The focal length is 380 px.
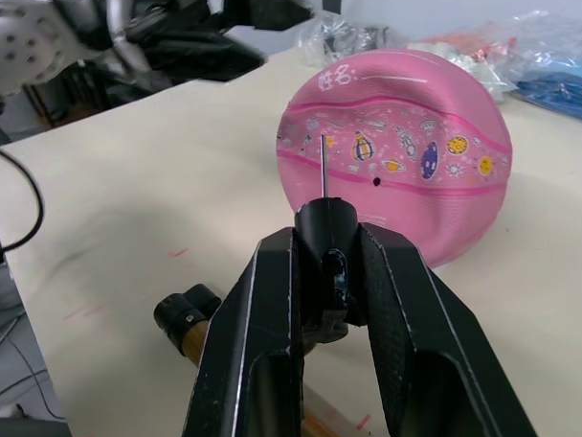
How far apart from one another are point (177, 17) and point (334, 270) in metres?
0.220

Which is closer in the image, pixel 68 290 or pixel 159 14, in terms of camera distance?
pixel 159 14

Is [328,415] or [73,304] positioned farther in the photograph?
[73,304]

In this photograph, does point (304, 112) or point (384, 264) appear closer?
point (384, 264)

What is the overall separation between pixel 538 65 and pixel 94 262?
2.060 ft

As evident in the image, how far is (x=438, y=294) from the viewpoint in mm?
66

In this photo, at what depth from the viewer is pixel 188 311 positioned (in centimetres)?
27.2

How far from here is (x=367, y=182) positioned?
0.285m

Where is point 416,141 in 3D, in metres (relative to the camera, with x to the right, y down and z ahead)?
(0.086, -0.053, 0.256)

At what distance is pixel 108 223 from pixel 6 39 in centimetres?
21.4

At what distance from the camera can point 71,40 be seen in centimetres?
26.0

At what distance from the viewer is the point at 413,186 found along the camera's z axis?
258mm

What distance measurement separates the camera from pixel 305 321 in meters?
0.084

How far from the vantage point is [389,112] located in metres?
0.265

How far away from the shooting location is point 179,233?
1.275 feet

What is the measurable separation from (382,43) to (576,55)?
0.315 metres

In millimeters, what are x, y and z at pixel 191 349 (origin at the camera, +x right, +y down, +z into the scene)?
(-67, 89, 256)
